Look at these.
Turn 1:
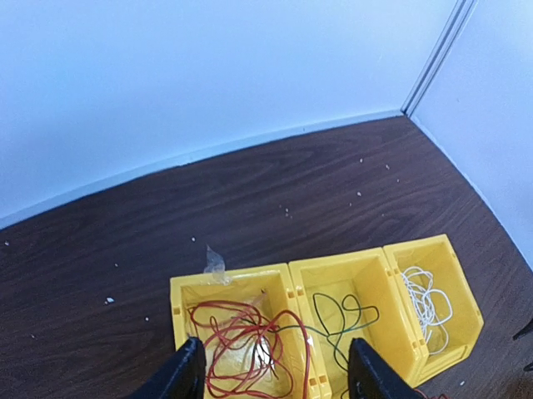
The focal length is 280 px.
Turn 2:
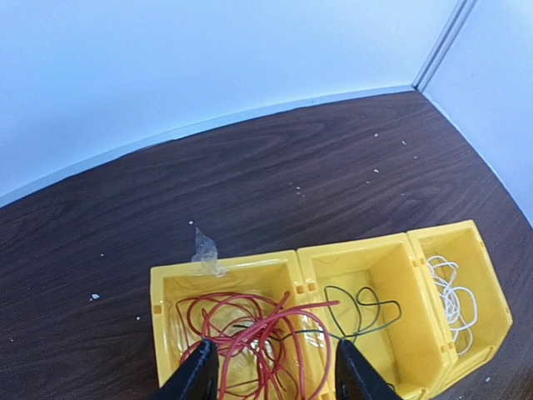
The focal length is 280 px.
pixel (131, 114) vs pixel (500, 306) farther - Pixel (131, 114).
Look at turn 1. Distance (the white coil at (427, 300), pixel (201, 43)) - 485 mm.
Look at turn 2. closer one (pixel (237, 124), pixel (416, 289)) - Pixel (416, 289).
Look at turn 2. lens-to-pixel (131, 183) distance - 325 mm.
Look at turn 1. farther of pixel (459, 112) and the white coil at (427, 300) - Pixel (459, 112).
